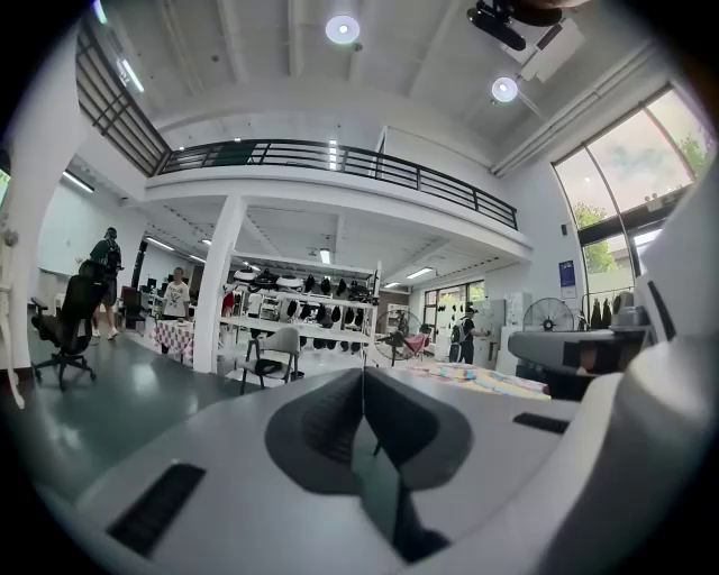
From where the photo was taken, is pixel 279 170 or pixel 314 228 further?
pixel 314 228

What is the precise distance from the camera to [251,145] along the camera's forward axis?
209.0cm

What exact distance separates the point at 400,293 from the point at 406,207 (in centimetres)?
452.3

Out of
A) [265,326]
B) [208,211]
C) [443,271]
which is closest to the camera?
[265,326]

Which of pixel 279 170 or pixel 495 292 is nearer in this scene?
pixel 279 170

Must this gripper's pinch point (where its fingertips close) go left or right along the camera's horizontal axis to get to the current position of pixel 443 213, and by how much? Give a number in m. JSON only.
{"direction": "right", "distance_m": 1.221}

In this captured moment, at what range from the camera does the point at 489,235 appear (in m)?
2.43

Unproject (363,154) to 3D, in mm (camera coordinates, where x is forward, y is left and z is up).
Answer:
(2404, -45, 2215)

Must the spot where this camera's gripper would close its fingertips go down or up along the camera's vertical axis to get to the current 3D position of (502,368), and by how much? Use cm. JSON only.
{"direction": "down", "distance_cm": 154.0}

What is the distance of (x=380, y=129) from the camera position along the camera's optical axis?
10.521 feet

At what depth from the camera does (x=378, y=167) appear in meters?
2.46

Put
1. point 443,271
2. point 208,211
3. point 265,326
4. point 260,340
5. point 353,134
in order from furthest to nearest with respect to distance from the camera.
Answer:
point 443,271, point 353,134, point 208,211, point 265,326, point 260,340

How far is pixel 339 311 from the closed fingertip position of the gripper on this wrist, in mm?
2429

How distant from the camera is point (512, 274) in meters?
3.09

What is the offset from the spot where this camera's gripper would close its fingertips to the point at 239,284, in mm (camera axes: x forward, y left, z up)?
(1669, 1446, 85)

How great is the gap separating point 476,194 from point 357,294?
329.6 cm

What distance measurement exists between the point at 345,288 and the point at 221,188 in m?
2.33

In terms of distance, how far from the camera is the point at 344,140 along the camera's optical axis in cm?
362.2

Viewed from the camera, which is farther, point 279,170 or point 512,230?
point 512,230

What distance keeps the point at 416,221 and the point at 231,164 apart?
3.10 metres

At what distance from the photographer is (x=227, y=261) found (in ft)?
5.99

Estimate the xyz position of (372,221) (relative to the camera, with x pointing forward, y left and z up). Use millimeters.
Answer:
(2843, -204, 1144)

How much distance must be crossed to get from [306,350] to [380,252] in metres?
2.82

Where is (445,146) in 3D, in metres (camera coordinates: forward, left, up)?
(2.974, -1.929, 3.216)

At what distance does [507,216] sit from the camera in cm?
295.8

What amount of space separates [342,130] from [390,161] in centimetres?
216.7

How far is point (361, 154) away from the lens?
2485mm
